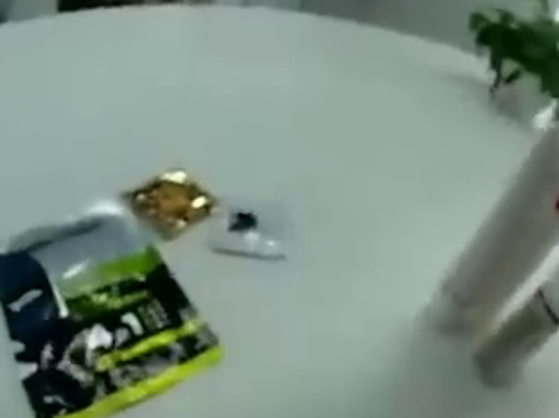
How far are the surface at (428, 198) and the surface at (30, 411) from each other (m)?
roughly 0.407 m
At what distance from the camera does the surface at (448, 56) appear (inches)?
roughly 47.3 in
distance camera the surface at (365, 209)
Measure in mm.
roughly 364 mm
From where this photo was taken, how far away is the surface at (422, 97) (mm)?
roughly 696 mm
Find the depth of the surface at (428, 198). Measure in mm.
roughly 411 mm
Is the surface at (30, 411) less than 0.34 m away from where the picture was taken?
yes
